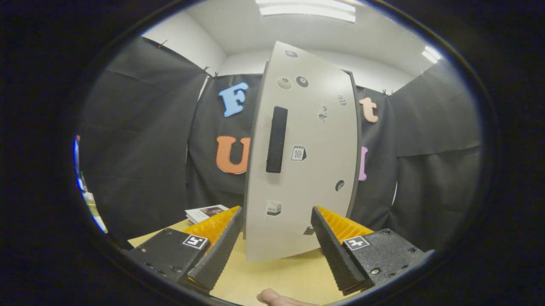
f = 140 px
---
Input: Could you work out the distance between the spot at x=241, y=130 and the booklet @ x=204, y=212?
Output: roughly 0.664 metres
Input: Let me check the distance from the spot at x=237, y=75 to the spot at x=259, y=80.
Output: ~0.222 metres
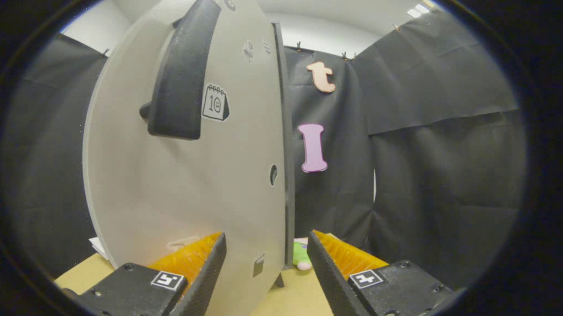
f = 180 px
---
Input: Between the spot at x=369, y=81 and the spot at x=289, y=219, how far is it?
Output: About 1.203 metres, straight-line.
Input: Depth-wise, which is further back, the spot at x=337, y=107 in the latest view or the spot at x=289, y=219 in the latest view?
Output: The spot at x=337, y=107 in the latest view is further away.
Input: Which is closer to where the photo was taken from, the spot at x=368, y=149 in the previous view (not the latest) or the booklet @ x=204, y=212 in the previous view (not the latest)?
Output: Should be the booklet @ x=204, y=212 in the previous view (not the latest).
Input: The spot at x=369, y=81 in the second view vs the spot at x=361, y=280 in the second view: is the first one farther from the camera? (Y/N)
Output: Y
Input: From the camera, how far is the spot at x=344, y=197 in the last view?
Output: The camera is 1.067 metres from the spot at x=344, y=197 in the last view.
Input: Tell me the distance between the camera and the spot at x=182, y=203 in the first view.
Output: That's 0.888 metres.
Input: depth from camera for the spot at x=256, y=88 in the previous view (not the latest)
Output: 0.963 metres or so.
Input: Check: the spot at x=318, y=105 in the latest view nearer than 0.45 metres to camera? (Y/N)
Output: N
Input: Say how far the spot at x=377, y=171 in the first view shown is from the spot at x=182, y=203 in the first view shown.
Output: They're about 1.622 metres apart.
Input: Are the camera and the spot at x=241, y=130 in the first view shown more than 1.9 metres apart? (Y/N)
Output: N
